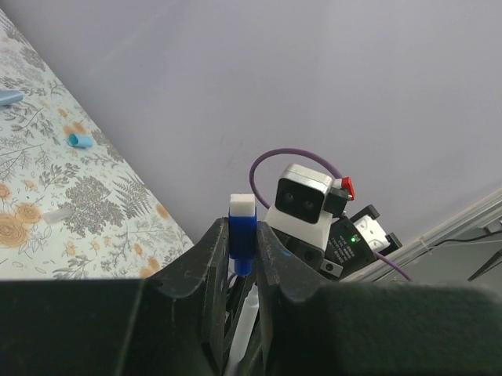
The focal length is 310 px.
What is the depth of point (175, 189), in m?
0.749
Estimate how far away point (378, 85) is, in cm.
68.0
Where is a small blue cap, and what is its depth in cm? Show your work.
Location: (75, 140)
Opposite edges: (68, 139), (92, 143)
Size in the image = sqrt((92 - 68)^2 + (143 - 139)^2) = 24 px
Physical size ≈ 4.1 cm
Distance from the camera = focal length * physical size / size in the image = 310 * 4.1 / 24 = 53.0 cm
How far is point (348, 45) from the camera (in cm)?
66.1
